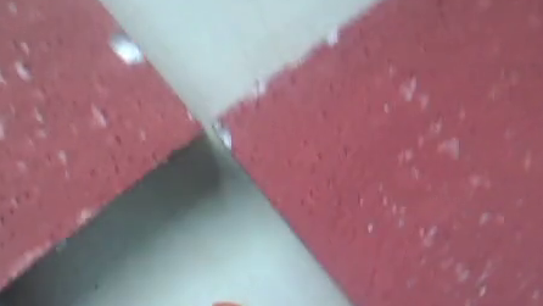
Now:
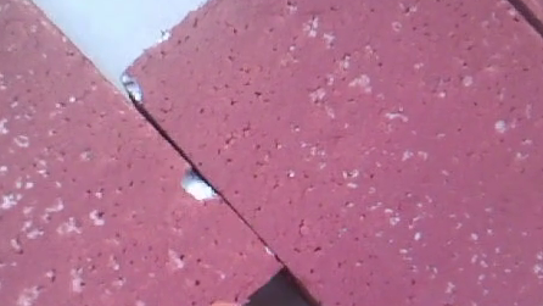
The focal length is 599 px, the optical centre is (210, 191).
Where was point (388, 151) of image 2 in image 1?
[467, 213]
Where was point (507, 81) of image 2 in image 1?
out of view
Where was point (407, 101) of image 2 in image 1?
[492, 167]
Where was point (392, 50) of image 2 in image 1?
[485, 116]
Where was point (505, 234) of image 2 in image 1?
out of view
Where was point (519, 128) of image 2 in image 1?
out of view
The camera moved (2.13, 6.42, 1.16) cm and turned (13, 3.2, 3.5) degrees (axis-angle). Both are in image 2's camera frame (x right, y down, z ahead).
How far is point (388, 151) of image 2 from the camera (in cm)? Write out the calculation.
Same point in image 1: (467, 213)
Lens distortion: small
Corrected for the turn = (467, 213) rotated by (-13, -3.2, -3.5) degrees = (441, 335)
Parallax in y = 335 − 151 = 184 px
Pixels from centre = 335 − 191 = 144 px
Depth = (focal length × move down − pixels from centre × move ahead) ÷ parallax = (599 × 6.42 − 144 × 1.16) ÷ 184 = (3845.58 − 167.04) ÷ 184 = 3678.54 ÷ 184 = 20.0 cm
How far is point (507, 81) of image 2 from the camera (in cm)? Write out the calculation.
Same point in image 1: out of view, so can't triangulate
Depth ≈ 20.2 cm
